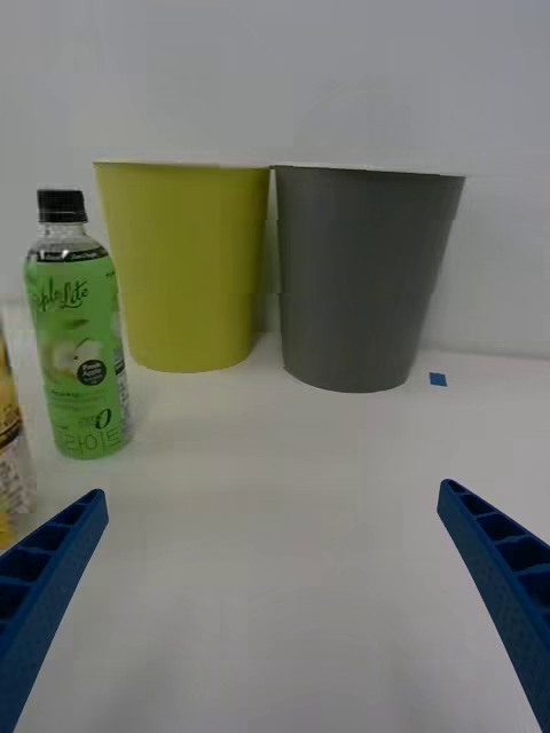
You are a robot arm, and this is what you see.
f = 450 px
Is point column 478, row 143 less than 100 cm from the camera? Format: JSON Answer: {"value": true}
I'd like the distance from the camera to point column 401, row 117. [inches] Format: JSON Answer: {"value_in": 20.5}
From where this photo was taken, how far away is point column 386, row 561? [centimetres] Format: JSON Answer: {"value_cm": 28.6}
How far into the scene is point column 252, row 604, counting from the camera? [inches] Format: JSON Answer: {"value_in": 10.0}
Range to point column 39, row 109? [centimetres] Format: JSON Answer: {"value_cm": 62.1}
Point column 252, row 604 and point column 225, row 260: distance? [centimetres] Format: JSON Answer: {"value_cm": 34.5}
